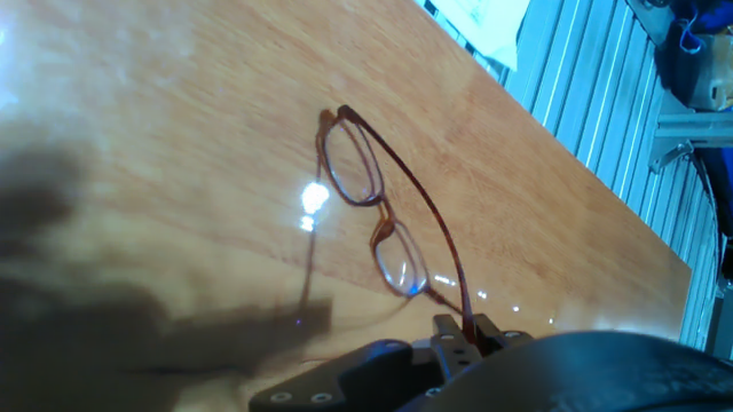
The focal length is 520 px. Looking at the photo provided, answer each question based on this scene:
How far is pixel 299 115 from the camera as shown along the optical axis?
0.824 ft

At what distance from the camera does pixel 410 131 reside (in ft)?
1.01

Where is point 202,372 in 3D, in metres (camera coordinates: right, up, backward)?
(-0.076, -0.072, -0.229)

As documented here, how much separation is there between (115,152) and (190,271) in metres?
0.06

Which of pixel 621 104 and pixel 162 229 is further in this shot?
pixel 621 104

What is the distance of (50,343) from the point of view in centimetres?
18.6

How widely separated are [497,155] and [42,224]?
0.28m

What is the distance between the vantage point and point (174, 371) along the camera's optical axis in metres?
0.22

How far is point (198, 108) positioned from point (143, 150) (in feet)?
0.09

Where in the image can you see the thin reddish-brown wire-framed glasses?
(384, 224)

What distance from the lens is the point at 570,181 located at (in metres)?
0.46

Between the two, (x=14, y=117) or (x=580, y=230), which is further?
(x=580, y=230)

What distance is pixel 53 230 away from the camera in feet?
0.60

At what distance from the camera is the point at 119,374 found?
0.20m

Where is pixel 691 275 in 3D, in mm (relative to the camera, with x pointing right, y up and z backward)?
(474, -100, -776)

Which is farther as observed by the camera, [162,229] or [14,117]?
[162,229]

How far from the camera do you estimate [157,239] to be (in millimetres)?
210

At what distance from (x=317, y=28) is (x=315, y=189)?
0.259 feet
